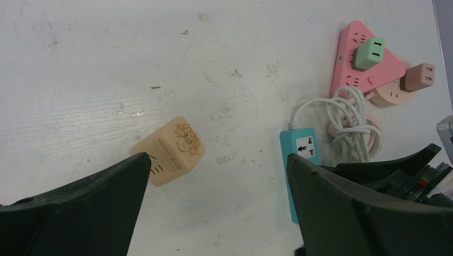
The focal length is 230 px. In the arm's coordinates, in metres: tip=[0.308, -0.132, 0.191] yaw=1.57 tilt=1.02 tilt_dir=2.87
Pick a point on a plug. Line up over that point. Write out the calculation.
Plug: pixel (173, 146)
Going straight down, the gripper lands at: (182, 153)
Gap right in the image ≈ -0.009 m
Gap up in the image ≈ 0.007 m
Image right, in the arm's axes = (cos(yaw), sin(yaw)) = (cos(1.57), sin(1.57)) = (0.001, 1.000)
Image up, in the arm's axes = (-sin(yaw), cos(yaw)) = (-1.000, 0.001)
Move = gap right × image right + gap up × image up = -0.009 × (0.001, 1.000) + 0.007 × (-1.000, 0.001) = (-0.007, -0.009) m
Target = tip + move = (0.308, -0.132) + (-0.007, -0.009) = (0.301, -0.141) m
Distance to move = √((-0.007)² + (-0.009)²) = 0.011 m
Lined up before the move (within 0.02 m)? 0.011 < 0.02, so yes
